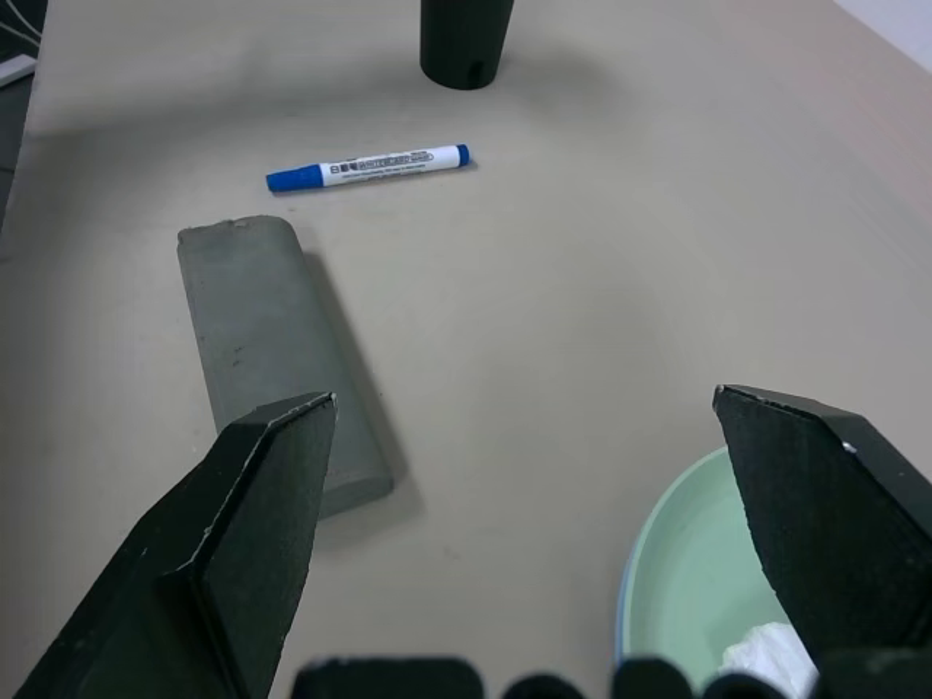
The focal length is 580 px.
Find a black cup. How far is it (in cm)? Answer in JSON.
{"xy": [463, 32], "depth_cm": 36.4}
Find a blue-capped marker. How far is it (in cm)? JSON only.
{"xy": [351, 171], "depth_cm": 31.2}
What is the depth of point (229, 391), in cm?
21.7
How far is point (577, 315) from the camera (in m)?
0.286
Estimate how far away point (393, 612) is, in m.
0.195
